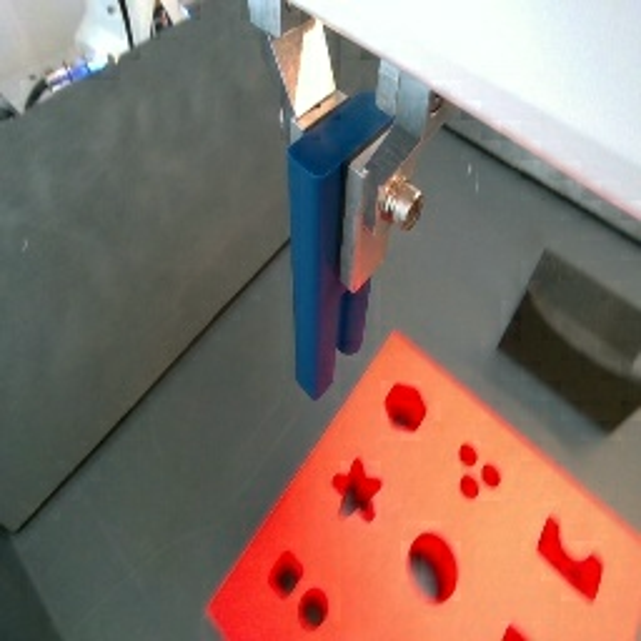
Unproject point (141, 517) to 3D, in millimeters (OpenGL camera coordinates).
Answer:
(-148, -125, -336)

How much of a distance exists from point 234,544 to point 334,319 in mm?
232

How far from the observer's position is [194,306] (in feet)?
1.34

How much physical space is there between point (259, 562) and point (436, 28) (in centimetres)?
27.2

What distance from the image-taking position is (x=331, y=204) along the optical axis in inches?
4.76

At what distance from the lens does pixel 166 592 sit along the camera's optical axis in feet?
1.02

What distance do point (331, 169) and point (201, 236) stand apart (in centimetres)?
32.3

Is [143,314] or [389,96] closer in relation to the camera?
[389,96]

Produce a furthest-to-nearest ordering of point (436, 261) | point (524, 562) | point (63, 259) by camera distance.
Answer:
point (436, 261) > point (63, 259) > point (524, 562)

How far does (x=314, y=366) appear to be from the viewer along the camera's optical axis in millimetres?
171

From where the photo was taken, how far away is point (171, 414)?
379 millimetres

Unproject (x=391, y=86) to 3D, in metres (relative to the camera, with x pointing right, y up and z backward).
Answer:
(0.021, 0.047, -0.103)

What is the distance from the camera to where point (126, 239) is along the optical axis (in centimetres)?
36.9

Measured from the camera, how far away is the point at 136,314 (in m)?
0.37

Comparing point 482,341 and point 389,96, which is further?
point 482,341

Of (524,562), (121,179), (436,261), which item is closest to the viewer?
(524,562)

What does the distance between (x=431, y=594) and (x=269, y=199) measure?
0.34m

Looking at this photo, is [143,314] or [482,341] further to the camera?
[482,341]

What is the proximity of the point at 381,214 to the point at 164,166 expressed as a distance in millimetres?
335

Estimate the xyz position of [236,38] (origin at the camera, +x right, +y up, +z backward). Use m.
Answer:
(-0.086, 0.240, -0.437)

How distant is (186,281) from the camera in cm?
40.2

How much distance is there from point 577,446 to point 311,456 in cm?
26.1

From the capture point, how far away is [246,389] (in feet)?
1.29
